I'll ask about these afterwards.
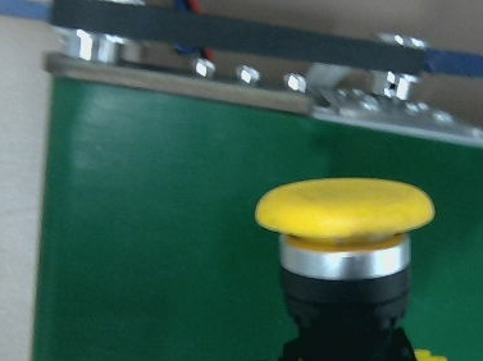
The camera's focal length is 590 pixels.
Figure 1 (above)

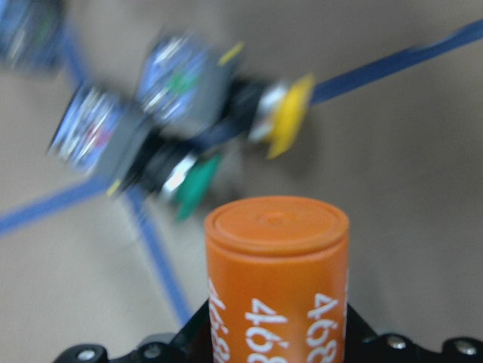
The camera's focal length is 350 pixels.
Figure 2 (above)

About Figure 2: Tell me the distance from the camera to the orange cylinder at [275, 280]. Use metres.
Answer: About 0.094 m.
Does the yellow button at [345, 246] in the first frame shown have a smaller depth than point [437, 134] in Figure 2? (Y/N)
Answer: Y.
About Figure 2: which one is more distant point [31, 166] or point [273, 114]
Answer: Point [31, 166].
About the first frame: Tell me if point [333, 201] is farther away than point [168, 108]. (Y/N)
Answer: N.
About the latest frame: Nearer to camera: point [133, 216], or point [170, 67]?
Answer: Point [170, 67].
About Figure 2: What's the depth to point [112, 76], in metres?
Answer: About 0.196 m.
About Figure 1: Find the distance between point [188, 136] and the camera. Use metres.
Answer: About 0.181 m.
